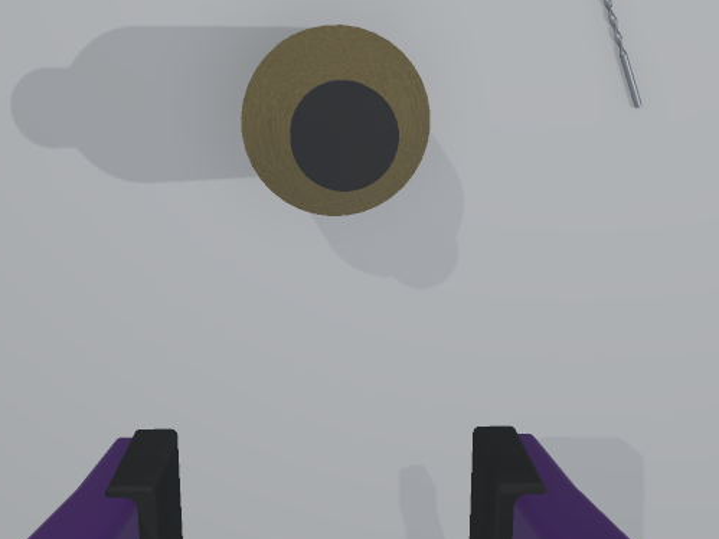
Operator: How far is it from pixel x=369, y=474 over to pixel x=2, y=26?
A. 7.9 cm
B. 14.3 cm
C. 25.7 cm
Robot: C
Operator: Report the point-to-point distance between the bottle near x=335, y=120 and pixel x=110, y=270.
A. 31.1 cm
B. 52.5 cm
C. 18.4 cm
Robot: C
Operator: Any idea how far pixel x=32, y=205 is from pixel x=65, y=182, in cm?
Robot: 1.8 cm.
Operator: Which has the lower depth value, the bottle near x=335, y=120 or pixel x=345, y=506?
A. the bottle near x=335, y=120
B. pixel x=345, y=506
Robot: A
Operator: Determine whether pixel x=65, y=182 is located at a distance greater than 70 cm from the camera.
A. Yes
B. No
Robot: B
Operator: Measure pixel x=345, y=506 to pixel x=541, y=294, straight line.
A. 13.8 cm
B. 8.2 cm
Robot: A
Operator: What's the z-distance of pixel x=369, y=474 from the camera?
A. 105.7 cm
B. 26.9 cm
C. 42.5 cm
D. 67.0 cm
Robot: C
